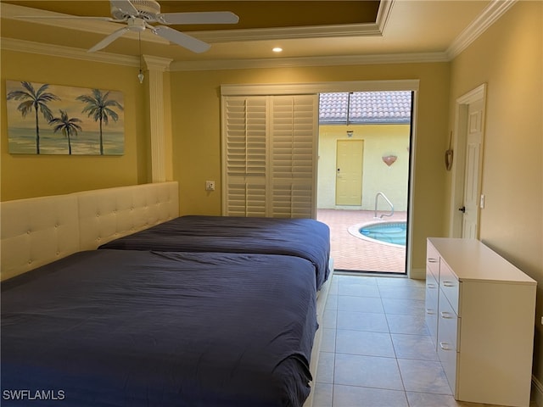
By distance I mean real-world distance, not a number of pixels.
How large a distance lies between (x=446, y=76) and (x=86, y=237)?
407 cm

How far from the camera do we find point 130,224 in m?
3.83

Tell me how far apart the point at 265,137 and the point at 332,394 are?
307 cm

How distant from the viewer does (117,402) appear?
56.5 inches

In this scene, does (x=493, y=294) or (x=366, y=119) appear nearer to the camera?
(x=493, y=294)

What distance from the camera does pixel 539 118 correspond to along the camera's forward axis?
229 centimetres

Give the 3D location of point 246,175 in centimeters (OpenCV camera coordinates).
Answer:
(-31, -35, 475)

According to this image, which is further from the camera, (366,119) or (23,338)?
(366,119)

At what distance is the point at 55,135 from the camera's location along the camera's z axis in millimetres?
3938

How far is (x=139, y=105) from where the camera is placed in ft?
14.9

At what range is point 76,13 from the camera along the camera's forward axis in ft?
11.9

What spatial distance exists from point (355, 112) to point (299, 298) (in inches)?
330

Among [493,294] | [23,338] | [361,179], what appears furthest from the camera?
[361,179]

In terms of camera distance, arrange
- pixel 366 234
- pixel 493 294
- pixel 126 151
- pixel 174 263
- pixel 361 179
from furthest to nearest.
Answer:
pixel 361 179 > pixel 366 234 > pixel 126 151 > pixel 174 263 > pixel 493 294

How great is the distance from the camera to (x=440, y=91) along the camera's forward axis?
4.29 meters

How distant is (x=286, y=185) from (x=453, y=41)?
233 centimetres

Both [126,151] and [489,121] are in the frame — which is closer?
[489,121]

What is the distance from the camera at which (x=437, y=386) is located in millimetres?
2479

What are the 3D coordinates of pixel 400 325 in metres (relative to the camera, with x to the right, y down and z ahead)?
(1.14, 1.08, 3.36)

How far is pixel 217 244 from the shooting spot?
3.24 m

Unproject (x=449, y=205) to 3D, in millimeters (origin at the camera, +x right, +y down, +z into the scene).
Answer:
(1959, 23, 4172)

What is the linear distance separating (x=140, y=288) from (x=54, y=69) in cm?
294

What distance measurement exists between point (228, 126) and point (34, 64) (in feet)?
6.91
